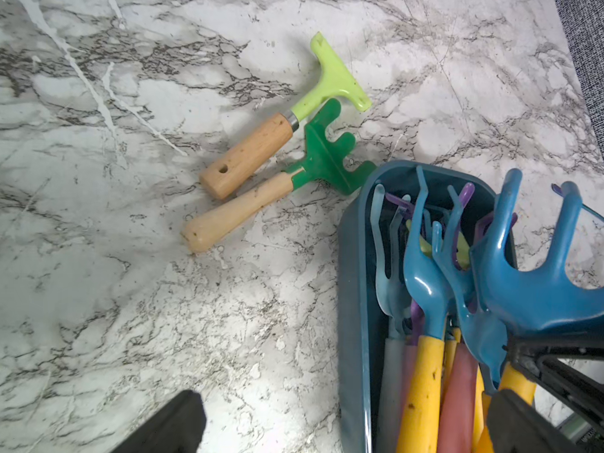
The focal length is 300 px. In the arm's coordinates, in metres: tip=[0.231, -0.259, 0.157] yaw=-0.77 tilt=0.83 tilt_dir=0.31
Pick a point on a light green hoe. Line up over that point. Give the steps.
Light green hoe: at (334, 84)
Where the gripper would land: (249, 349)
Gap right in the picture ~ 0.052 m
Gap up in the picture ~ 0.206 m
Picture right, in the arm's axes = (cos(yaw), sin(yaw)) = (cos(-0.77), sin(-0.77)) = (0.718, -0.696)
Picture up, in the arm's axes = (-sin(yaw), cos(yaw)) = (0.696, 0.718)
Move = gap right * picture right + gap up * picture up = 0.052 * (0.718, -0.696) + 0.206 * (0.696, 0.718) = (0.181, 0.112) m
Target = tip + move = (0.231, -0.259) + (0.181, 0.112) = (0.412, -0.147) m
Distance to move = sqrt(0.181**2 + 0.112**2) = 0.213 m
Lined up before moving (within 0.02 m)? 0.213 >= 0.02, so no
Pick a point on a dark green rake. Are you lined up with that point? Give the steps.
Dark green rake: at (325, 157)
Where the gripper would land: (249, 349)
Gap right in the picture ~ 0.054 m
Gap up in the picture ~ 0.150 m
Picture right, in the arm's axes = (cos(yaw), sin(yaw)) = (cos(-0.77), sin(-0.77)) = (0.718, -0.696)
Picture up, in the arm's axes = (-sin(yaw), cos(yaw)) = (0.696, 0.718)
Move = gap right * picture right + gap up * picture up = 0.054 * (0.718, -0.696) + 0.150 * (0.696, 0.718) = (0.143, 0.070) m
Target = tip + move = (0.231, -0.259) + (0.143, 0.070) = (0.374, -0.189) m
Distance to move = sqrt(0.143**2 + 0.070**2) = 0.159 m
Lined up (within 0.02 m)? 0.159 >= 0.02, so no
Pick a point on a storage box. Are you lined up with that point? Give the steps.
Storage box: at (351, 330)
Where the gripper would land: (249, 349)
Gap right in the picture ~ 0.062 m
Gap up in the picture ~ 0.014 m
Picture right, in the arm's axes = (cos(yaw), sin(yaw)) = (cos(-0.77), sin(-0.77)) = (0.718, -0.696)
Picture up, in the arm's axes = (-sin(yaw), cos(yaw)) = (0.696, 0.718)
Move = gap right * picture right + gap up * picture up = 0.062 * (0.718, -0.696) + 0.014 * (0.696, 0.718) = (0.054, -0.033) m
Target = tip + move = (0.231, -0.259) + (0.054, -0.033) = (0.285, -0.292) m
Distance to move = sqrt(0.054**2 + (-0.033)**2) = 0.063 m
Lined up (within 0.02 m)? 0.063 >= 0.02, so no
